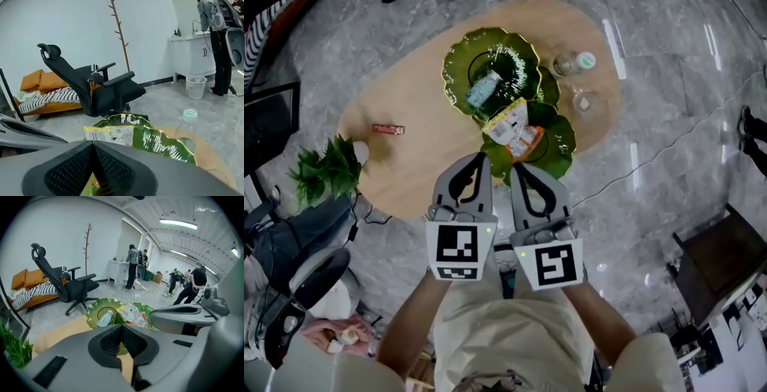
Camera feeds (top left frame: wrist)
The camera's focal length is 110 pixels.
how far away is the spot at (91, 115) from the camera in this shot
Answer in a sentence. The depth is 0.98 meters.
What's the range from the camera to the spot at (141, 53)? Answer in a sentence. Its depth is about 1.83 meters.
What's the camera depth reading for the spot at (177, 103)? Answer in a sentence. That's 1.48 meters.
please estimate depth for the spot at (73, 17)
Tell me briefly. Maybe 1.47 meters.
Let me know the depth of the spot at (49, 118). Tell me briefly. Approximately 1.66 meters.
